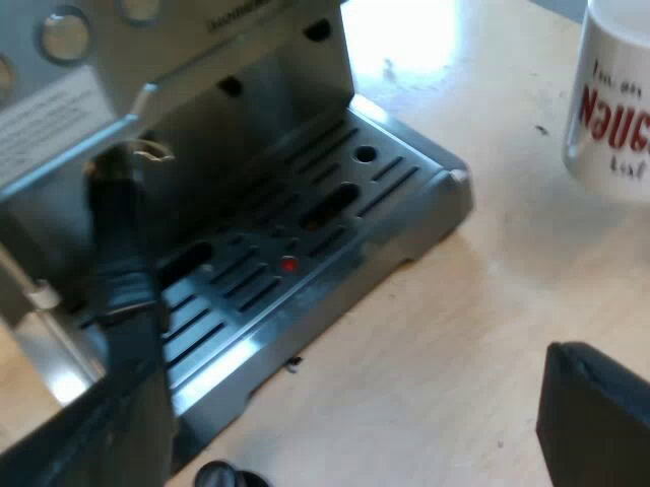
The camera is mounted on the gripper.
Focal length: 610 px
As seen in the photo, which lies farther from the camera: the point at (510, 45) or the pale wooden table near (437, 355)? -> The point at (510, 45), it's more distant.
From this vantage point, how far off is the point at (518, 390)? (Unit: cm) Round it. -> About 41 centimeters from the camera.
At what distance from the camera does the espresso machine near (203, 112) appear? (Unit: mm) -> Estimated at 411 millimeters.
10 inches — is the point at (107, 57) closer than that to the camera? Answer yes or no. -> Yes.
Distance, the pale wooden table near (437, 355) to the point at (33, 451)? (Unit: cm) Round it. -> 37 centimeters
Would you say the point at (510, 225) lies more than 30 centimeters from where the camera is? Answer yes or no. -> Yes.
